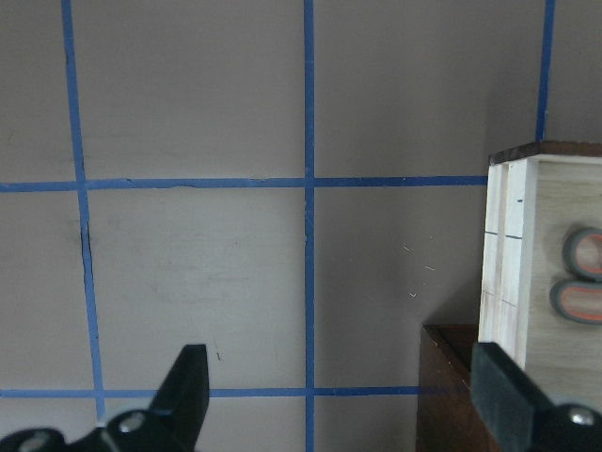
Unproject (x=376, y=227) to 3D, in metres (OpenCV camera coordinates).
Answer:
(0.076, 0.003, 0.462)

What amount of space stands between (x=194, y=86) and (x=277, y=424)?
1.232 feet

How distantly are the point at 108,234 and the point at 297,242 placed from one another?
0.652ft

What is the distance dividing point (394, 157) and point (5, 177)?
1.319ft

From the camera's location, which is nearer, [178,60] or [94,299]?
[178,60]

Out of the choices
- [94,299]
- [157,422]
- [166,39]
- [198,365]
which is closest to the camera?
[157,422]

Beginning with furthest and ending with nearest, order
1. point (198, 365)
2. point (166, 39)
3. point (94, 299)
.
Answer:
1. point (94, 299)
2. point (166, 39)
3. point (198, 365)

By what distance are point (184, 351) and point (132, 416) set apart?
0.039 m

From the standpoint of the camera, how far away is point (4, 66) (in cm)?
42.8

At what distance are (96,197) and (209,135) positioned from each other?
0.135 m

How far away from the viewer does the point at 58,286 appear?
46.3 cm

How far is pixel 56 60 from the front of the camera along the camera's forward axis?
16.94 inches

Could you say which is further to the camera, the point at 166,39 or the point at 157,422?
the point at 166,39

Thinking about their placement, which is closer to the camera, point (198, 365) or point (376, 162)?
point (198, 365)

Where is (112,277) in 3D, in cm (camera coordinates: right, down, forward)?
(-20.5, 5.6, 46.3)

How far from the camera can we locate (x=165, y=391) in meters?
0.117

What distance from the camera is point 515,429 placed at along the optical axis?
0.116 meters

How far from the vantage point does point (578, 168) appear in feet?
1.195

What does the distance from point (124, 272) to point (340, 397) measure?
27.3 centimetres

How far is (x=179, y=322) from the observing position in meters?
0.471

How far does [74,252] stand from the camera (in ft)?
1.505

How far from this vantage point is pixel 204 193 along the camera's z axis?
0.454 metres

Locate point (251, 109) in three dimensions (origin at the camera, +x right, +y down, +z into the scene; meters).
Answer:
(-0.055, -0.118, 0.444)
